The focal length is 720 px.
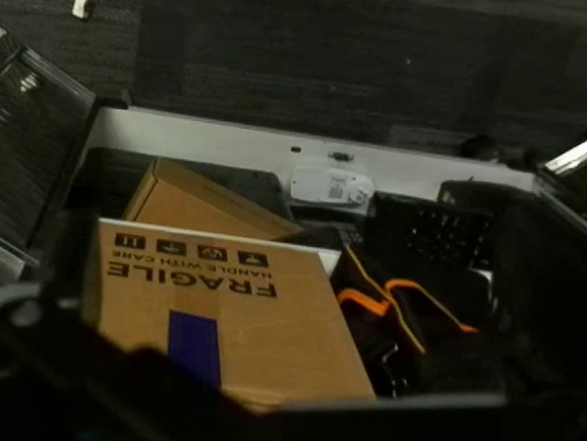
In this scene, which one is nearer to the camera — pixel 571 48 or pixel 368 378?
pixel 368 378

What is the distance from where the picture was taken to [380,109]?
152.9cm

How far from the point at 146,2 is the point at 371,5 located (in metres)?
0.443

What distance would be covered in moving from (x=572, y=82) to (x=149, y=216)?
1025mm

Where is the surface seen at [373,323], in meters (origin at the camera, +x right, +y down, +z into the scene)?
(0.081, 0.108, 0.781)

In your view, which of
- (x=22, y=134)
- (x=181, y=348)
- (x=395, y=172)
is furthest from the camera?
(x=395, y=172)

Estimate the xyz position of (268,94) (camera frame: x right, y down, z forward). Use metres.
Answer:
(-0.053, -0.259, 1.484)

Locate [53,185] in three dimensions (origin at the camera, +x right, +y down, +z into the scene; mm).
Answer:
(-268, -39, 777)

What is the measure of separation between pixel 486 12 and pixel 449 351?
974mm

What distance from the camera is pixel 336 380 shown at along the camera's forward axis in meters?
0.656

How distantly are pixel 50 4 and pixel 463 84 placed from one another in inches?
33.41

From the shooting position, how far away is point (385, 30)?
1.475 m

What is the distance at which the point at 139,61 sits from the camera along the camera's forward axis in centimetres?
142.5

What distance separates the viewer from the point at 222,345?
658 millimetres

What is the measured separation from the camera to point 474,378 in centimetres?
70.3

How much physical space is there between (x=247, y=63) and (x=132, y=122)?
34.6 cm

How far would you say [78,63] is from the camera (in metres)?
1.410

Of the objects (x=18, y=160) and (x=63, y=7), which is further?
(x=63, y=7)

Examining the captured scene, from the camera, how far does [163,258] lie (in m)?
0.774

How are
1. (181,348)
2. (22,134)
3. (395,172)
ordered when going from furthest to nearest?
1. (395,172)
2. (22,134)
3. (181,348)

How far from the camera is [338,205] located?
49.63 inches

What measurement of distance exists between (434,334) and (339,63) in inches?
33.12

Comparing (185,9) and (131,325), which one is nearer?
(131,325)
